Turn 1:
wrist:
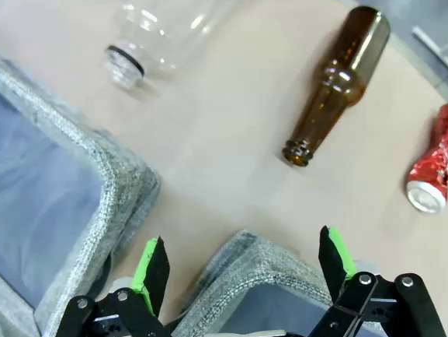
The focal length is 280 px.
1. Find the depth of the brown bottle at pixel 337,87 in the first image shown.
23.1 centimeters
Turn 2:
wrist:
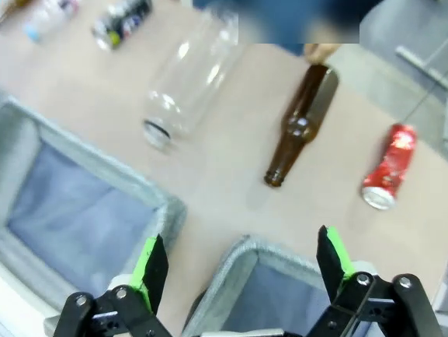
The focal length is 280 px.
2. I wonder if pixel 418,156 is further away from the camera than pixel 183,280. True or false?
true
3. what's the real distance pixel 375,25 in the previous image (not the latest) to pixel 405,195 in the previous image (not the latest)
17.9 centimeters
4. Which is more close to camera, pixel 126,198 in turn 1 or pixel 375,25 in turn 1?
pixel 126,198 in turn 1
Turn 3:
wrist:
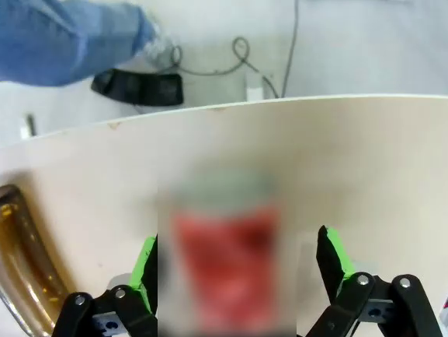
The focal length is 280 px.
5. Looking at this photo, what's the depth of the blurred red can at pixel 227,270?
10.8 centimeters
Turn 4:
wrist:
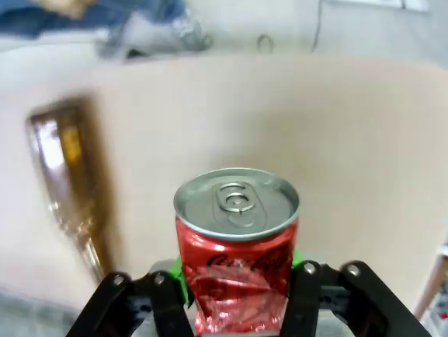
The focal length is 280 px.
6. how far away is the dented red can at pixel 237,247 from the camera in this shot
9.9 centimeters
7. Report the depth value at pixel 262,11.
88.9 centimeters
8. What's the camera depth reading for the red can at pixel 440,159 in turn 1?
23.6 centimeters
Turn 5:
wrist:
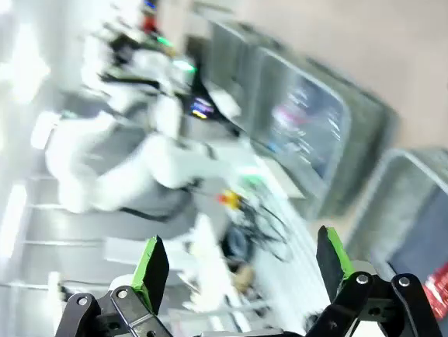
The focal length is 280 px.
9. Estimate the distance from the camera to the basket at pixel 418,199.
31.1 centimeters
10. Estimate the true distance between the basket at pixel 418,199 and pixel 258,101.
38.1 centimeters
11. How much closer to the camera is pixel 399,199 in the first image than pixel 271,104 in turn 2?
14.4 centimeters
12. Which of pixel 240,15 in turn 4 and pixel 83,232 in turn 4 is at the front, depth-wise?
pixel 83,232 in turn 4
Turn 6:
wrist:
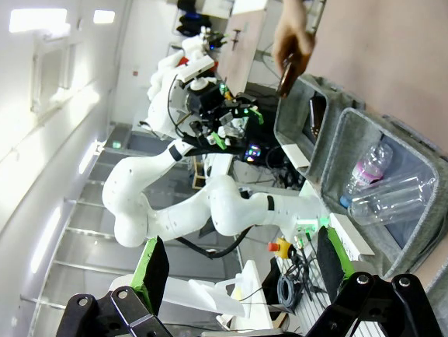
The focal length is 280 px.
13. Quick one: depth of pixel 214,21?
464.6 centimeters
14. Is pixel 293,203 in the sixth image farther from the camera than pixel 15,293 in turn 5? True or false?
false
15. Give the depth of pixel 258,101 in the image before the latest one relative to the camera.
58.9 centimeters
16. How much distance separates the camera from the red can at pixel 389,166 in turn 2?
35.6 centimeters
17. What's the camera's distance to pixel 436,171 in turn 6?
30.0 centimeters
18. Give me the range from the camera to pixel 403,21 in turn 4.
82.7 centimeters
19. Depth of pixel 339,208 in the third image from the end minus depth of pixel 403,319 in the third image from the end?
13.5 centimeters
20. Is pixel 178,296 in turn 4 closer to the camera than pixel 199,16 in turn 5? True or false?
true
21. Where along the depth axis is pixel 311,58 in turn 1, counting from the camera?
25.5 centimeters
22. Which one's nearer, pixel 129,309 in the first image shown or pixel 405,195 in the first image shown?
pixel 129,309 in the first image shown
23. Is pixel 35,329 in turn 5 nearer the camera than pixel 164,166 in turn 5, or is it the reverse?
pixel 164,166 in turn 5
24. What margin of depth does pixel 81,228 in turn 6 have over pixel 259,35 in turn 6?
187.5 centimeters
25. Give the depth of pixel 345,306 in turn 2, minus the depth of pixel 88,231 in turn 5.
-328.4 centimeters
